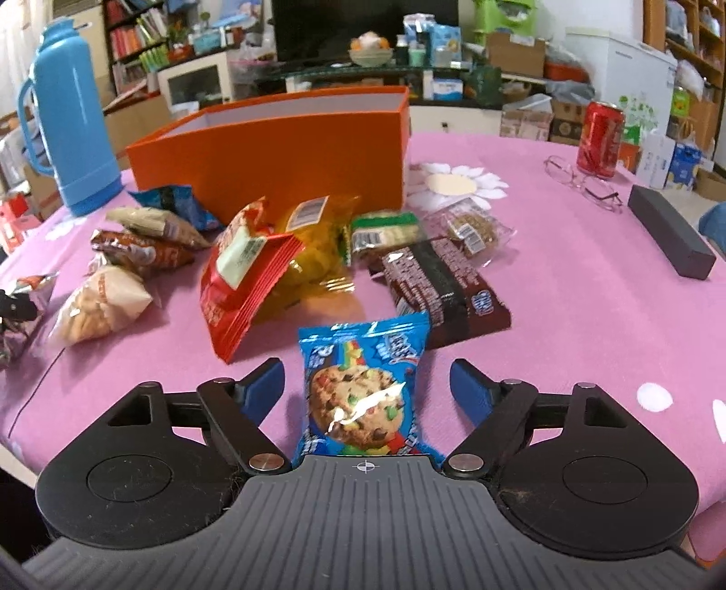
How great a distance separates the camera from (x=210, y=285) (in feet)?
0.631

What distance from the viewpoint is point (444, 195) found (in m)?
0.348

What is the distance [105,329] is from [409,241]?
243 mm

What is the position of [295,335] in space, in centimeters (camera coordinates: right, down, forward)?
(-4.7, 3.2, 20.6)

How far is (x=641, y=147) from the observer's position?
127.9 centimetres

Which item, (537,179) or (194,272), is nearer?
(194,272)

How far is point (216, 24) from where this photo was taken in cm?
148.0

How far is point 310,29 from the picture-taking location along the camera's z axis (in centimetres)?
145.8

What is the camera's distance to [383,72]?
142.7 cm

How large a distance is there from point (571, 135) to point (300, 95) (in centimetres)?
160.8

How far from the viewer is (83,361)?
0.615 ft

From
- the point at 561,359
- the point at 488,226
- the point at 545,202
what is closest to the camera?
the point at 561,359

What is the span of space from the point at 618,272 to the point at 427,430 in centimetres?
22.4

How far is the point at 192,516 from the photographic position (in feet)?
0.127

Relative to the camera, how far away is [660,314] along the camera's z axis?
19.8 centimetres

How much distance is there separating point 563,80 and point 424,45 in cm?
75.0

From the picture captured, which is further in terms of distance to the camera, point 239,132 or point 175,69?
point 175,69

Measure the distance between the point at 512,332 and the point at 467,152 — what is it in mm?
353

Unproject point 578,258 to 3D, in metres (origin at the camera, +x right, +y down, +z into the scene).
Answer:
(0.183, -0.023, 0.256)

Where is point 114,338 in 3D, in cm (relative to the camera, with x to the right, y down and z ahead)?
(-19.8, 4.3, 20.5)

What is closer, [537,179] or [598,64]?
[537,179]

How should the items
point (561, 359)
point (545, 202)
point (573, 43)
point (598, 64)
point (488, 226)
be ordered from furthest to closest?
point (573, 43)
point (598, 64)
point (545, 202)
point (488, 226)
point (561, 359)

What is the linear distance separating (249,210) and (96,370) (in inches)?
6.64
